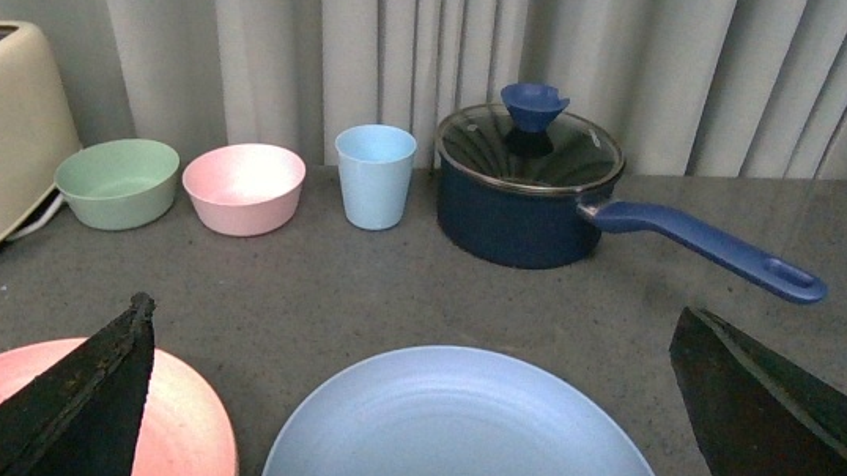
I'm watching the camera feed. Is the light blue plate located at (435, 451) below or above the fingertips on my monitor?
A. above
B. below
B
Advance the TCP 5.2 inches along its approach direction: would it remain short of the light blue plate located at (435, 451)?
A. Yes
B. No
A
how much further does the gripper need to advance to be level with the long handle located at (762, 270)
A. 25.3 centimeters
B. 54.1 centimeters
A
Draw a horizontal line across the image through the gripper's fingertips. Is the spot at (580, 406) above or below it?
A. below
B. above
A
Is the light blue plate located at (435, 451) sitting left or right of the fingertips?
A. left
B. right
B
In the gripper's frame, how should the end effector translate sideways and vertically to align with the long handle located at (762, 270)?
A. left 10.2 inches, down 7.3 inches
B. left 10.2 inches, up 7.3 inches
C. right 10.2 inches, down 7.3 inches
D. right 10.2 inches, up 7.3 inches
C
